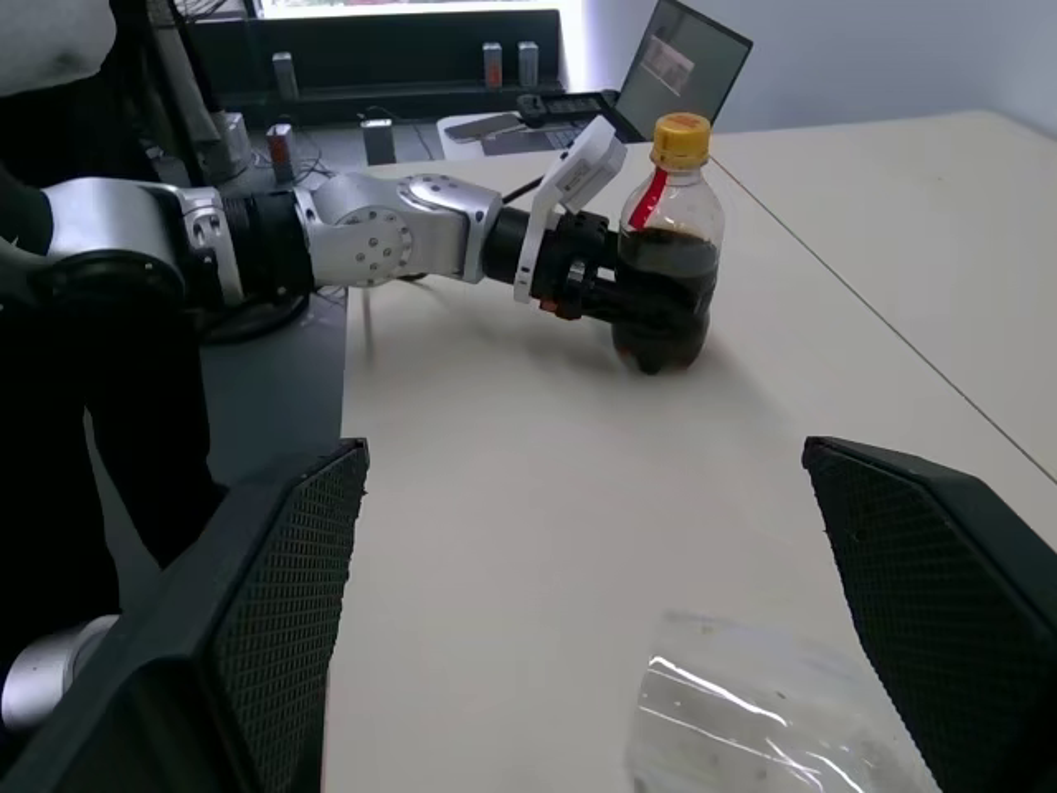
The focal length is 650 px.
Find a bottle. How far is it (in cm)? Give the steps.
Location: (673, 215)
Edges: (653, 374), (686, 114)
Span in the image = sqrt((686 - 653)**2 + (374 - 114)**2) = 262 px
Real span ~ 15.8 cm
Distance from the camera = focal length * real span / span in the image = 650 * 15.8 / 262 = 39.2 cm
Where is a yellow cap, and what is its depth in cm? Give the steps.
Location: (681, 136)
Edges: (654, 137), (708, 144)
Span in the image = sqrt((708 - 654)**2 + (144 - 137)**2) = 54 px
Real span ~ 3.0 cm
Distance from the camera = focal length * real span / span in the image = 650 * 3.0 / 54 = 36.1 cm
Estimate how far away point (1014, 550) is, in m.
0.065
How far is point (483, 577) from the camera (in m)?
0.315
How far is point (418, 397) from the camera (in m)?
0.417
